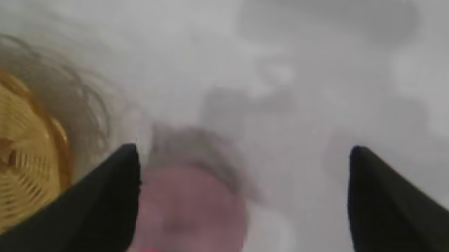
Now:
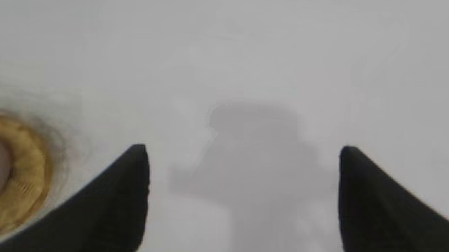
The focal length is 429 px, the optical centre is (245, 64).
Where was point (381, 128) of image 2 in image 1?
out of view
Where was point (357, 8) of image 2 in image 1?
out of view
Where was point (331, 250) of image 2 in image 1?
out of view
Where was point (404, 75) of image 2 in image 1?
out of view
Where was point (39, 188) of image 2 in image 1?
hidden
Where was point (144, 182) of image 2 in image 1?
on the gripper
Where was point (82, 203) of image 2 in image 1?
on the gripper
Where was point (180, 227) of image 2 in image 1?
out of view
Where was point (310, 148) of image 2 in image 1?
out of view
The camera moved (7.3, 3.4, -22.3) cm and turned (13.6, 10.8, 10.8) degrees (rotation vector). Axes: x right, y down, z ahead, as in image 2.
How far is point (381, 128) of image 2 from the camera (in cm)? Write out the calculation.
In image 1: out of view, so can't triangulate
Depth by eye ≈ 44.4 cm
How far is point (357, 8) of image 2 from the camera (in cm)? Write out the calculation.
In image 1: out of view, so can't triangulate
Depth by eye ≈ 48.3 cm
